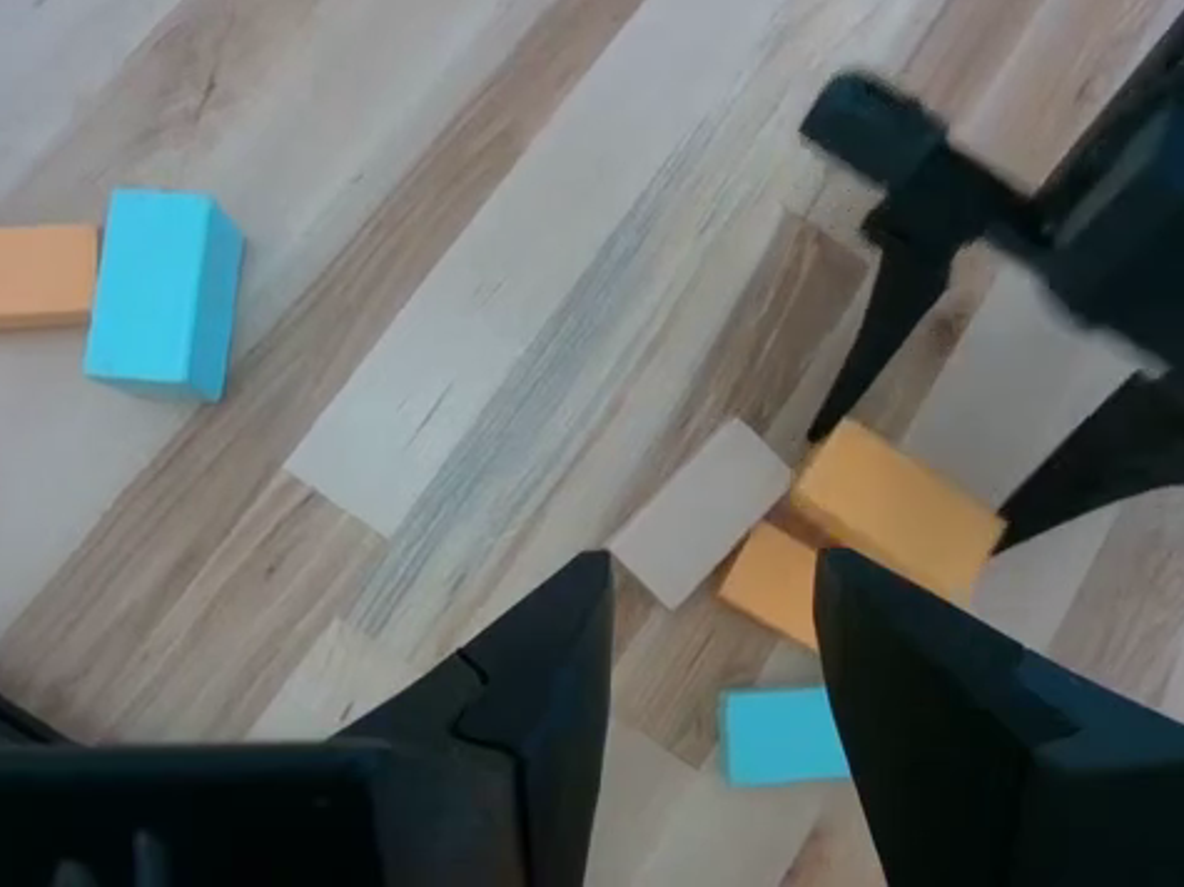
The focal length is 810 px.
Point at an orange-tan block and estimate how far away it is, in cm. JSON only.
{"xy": [888, 509], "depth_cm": 25.3}
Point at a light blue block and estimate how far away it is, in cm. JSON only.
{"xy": [163, 322], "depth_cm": 24.5}
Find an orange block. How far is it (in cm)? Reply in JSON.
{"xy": [1, 277], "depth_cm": 25.3}
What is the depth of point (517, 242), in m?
0.294
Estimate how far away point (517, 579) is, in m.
0.279
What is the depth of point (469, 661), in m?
0.073
